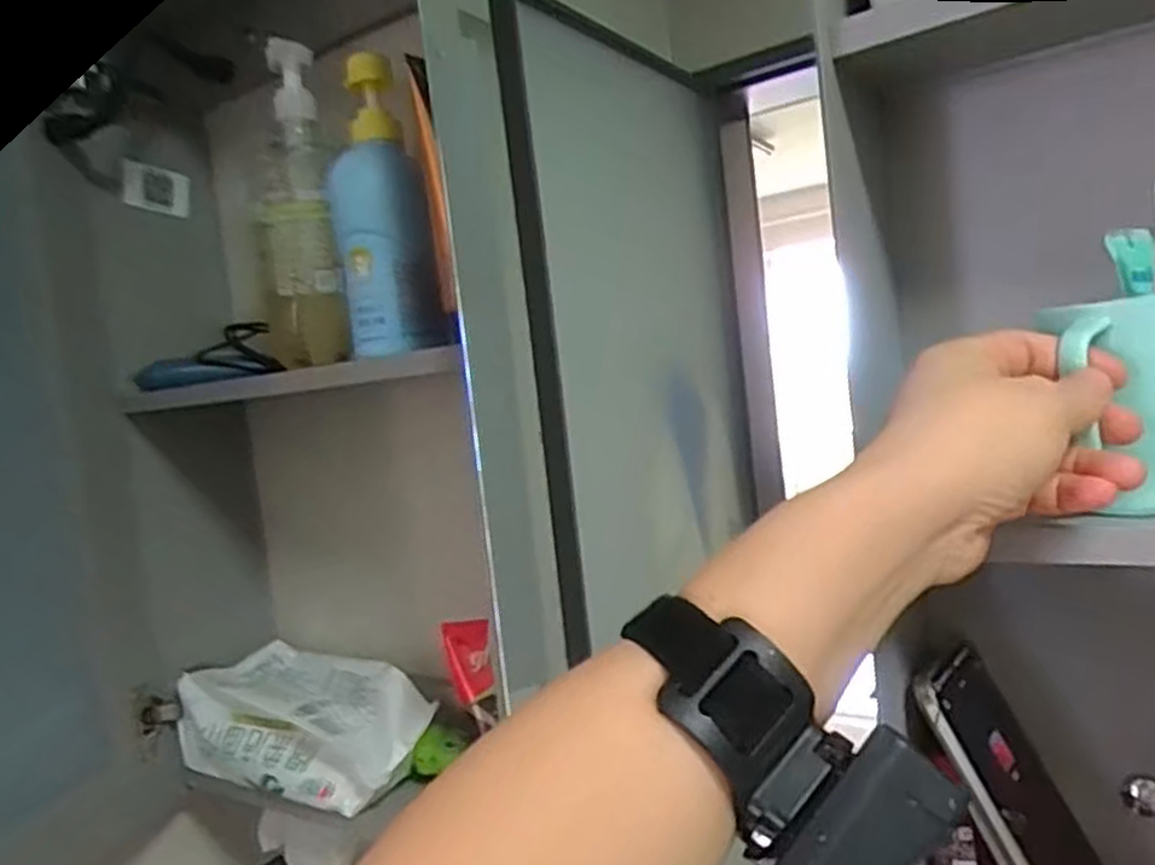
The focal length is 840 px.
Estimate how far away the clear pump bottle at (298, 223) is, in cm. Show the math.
Edge pixels: (272, 36), (313, 365)
True span: about 25.9 cm
Span in the image = sqrt((313 - 272)^2 + (365 - 36)^2) = 332 px
Distance from the camera = focal length * true span / span in the image = 840 * 25.9 / 332 = 65.5 cm
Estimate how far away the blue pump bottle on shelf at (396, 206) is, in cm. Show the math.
Edge pixels: (351, 53), (406, 352)
True span: about 22.8 cm
Span in the image = sqrt((406 - 351)^2 + (352 - 53)^2) = 304 px
Distance from the camera = focal length * true span / span in the image = 840 * 22.8 / 304 = 63.0 cm
